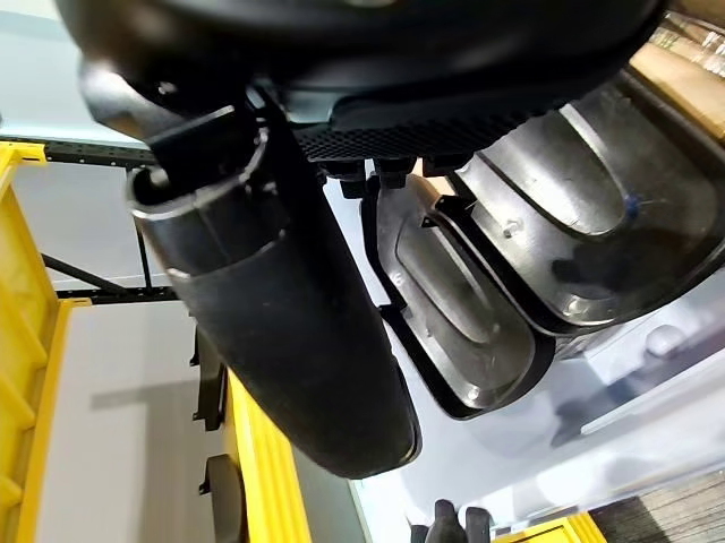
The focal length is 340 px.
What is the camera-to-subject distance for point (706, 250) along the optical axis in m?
0.195

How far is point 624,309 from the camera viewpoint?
229 mm

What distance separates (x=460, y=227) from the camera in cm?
32.9

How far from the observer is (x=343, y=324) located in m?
0.067

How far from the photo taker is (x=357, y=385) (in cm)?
7.4

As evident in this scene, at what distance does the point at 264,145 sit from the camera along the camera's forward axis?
0.167 feet

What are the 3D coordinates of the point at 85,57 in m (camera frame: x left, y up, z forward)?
(0.036, 0.030, 0.045)

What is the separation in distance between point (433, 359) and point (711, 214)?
248 millimetres

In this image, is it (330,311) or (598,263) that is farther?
(598,263)

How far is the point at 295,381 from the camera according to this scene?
7.0 cm

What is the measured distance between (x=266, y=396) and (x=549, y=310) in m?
0.261

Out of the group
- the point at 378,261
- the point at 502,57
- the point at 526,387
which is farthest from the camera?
the point at 378,261

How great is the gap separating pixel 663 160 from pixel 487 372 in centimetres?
20.1

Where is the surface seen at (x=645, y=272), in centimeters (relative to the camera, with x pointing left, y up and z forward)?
(-18.4, 0.6, 22.0)

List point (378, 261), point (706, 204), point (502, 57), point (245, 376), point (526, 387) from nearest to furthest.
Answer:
point (502, 57), point (245, 376), point (706, 204), point (526, 387), point (378, 261)

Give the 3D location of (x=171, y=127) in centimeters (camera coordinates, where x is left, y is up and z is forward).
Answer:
(2.7, 2.2, 4.8)

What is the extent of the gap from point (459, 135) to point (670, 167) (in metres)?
0.221

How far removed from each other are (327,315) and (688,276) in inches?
9.55

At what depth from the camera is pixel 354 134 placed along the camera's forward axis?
0.207 feet

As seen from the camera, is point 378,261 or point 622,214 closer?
point 622,214

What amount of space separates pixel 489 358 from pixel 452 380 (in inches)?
2.10

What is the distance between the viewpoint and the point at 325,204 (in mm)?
63
